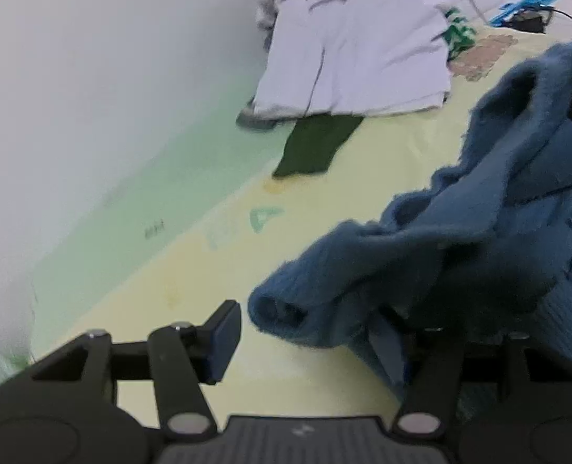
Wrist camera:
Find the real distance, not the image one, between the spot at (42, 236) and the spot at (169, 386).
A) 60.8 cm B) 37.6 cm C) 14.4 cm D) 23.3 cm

A)

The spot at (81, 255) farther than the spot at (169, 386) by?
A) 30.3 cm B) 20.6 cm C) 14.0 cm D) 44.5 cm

D)

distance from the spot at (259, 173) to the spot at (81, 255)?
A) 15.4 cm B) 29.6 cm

B)

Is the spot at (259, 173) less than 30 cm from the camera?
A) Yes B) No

B)

